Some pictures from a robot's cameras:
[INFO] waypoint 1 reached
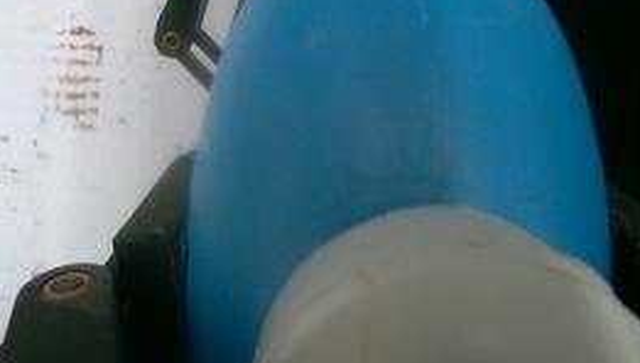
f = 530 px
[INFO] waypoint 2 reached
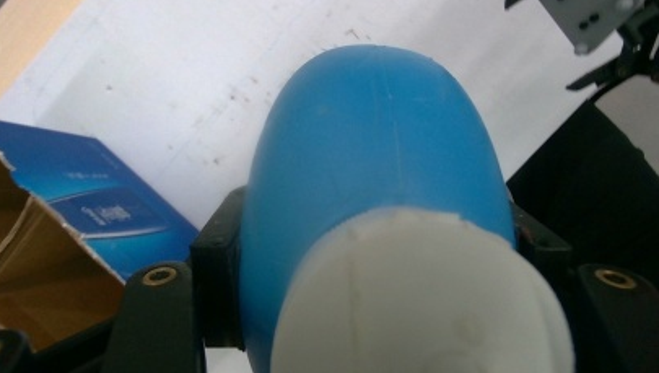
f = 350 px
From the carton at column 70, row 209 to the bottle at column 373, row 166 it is 0.291 metres.
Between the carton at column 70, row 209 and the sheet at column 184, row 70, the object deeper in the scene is the sheet.
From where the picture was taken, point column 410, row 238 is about 0.064 metres away.
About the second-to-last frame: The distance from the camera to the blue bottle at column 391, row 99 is 0.075 metres.
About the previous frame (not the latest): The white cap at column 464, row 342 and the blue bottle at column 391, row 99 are 0.035 metres apart.
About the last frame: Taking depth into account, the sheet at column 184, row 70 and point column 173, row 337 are 0.407 metres apart.
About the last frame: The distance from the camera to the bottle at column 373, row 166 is 0.078 metres.
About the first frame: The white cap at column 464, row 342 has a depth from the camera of 0.056 metres.
